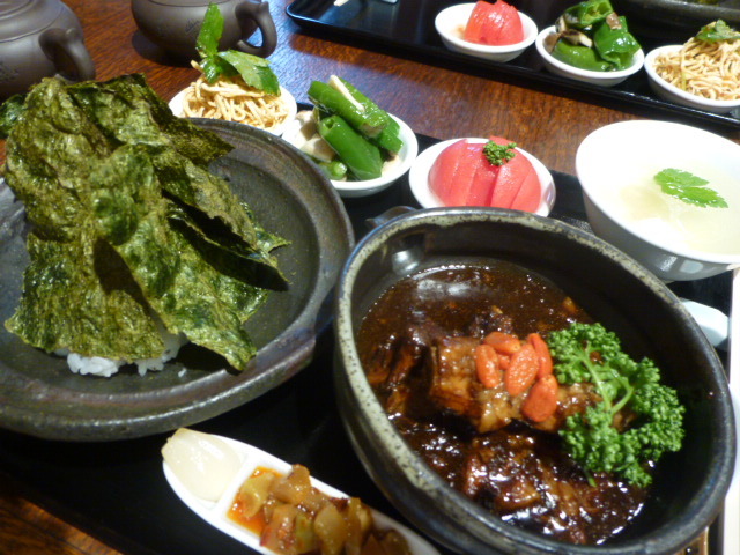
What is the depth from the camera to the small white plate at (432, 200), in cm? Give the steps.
Edge pixels: (408, 171), (554, 181)
True size across the line of sight ≈ 9.6 cm
Size in the image = √((554 - 408)² + (181 - 171)²) = 146 px
Focal length ≈ 530 px
Distance from the camera = focal length × true size / size in the image = 530 × 9.6 / 146 = 34.8 cm
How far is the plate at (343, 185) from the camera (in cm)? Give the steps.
Edge pixels: (282, 137), (418, 145)
True size across the line of sight ≈ 9.4 cm
Size in the image = √((418 - 282)² + (145 - 137)²) = 136 px
Distance from the camera = focal length × true size / size in the image = 530 × 9.4 / 136 = 36.6 cm
